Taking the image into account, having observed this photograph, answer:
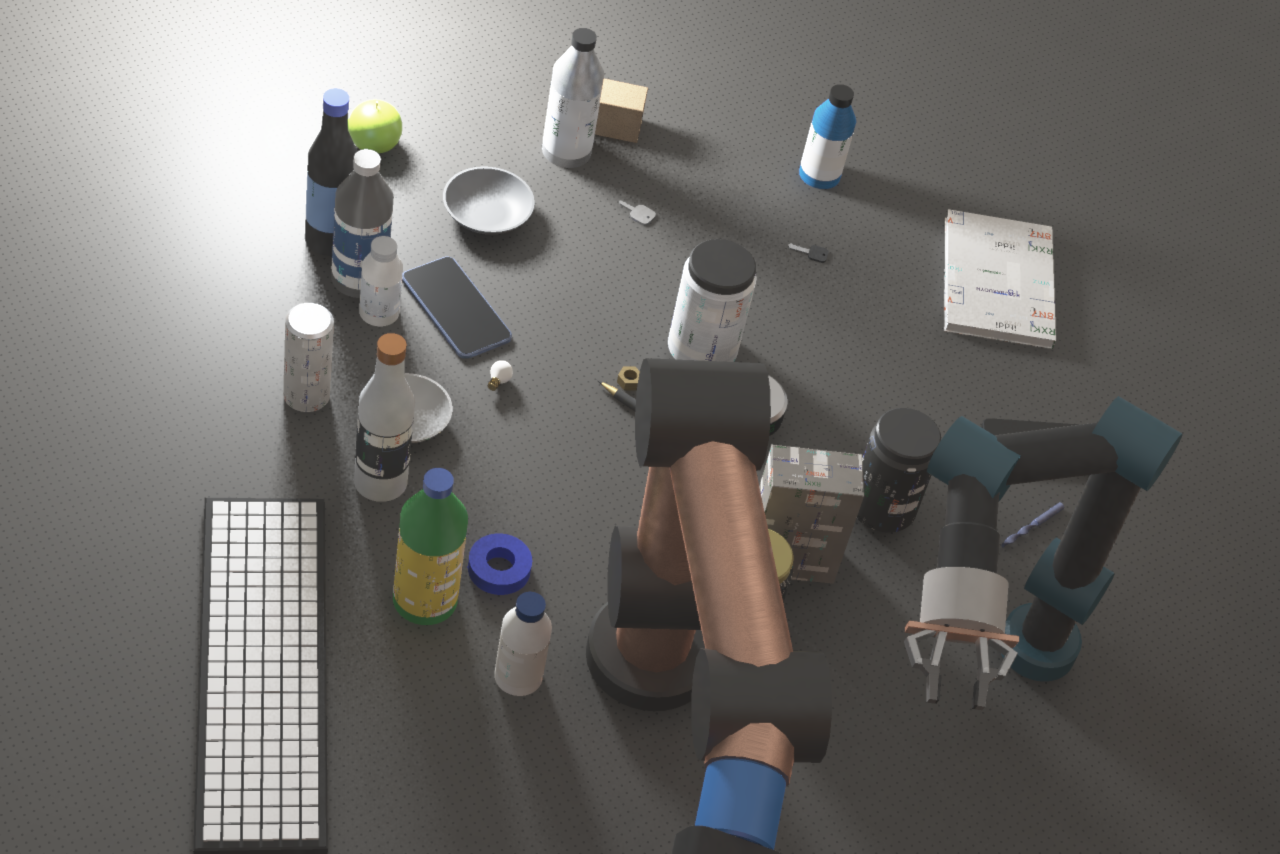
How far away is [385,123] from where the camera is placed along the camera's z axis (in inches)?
111.99

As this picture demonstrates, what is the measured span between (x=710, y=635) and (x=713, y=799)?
0.157 metres

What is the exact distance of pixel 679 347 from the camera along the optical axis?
2709 millimetres

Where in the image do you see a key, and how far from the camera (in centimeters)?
(812, 252), 287.9 centimeters

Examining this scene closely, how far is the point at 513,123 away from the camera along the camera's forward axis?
2.959m

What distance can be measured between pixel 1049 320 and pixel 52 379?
3.951 ft

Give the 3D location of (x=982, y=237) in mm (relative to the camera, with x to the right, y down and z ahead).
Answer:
(438, -242, 2920)

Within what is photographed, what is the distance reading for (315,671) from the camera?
236.8 cm

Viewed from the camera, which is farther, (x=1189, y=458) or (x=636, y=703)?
(x=1189, y=458)

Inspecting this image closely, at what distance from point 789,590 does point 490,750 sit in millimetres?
399

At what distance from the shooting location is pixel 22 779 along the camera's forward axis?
2261 mm

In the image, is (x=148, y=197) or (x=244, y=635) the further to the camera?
(x=148, y=197)

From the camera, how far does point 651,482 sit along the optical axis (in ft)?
7.326

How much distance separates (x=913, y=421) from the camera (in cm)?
253.9

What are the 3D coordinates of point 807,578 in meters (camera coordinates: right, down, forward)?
(0.187, 0.169, 2.548)

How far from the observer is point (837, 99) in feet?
9.381

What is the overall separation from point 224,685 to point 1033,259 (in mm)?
1185

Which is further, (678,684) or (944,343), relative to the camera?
(944,343)
